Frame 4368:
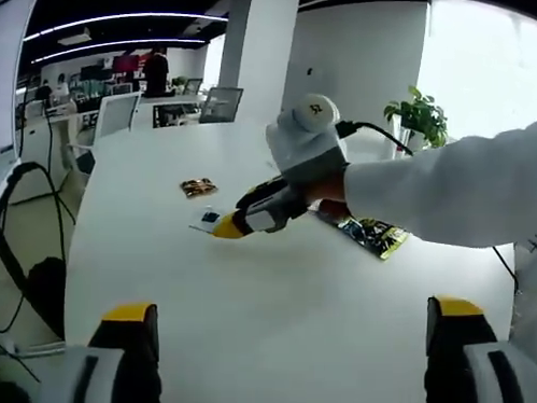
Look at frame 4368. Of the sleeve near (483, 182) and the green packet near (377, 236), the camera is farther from the green packet.
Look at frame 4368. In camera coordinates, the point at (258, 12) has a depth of 2.12 meters.
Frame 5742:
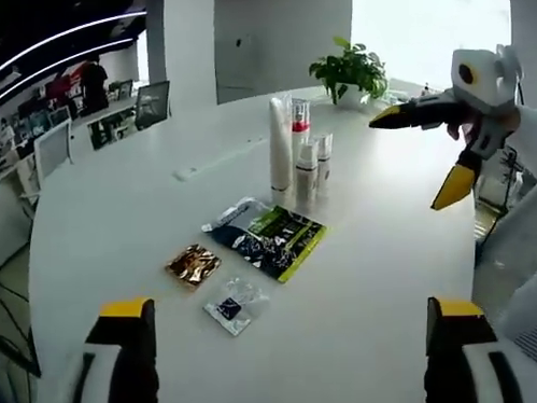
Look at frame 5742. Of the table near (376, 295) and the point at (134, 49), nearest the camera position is the table near (376, 295).
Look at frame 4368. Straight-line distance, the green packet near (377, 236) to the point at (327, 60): 3.41 meters.
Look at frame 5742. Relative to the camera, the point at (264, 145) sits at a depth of 0.62 meters.
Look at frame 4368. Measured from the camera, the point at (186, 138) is 0.73 meters away.
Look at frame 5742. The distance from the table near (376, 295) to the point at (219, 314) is 0.19 meters.
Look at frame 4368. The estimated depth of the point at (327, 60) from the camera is 2.86 meters.
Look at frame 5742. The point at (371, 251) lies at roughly 0.30 meters from the camera.
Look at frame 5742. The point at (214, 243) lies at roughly 0.33 meters from the camera.
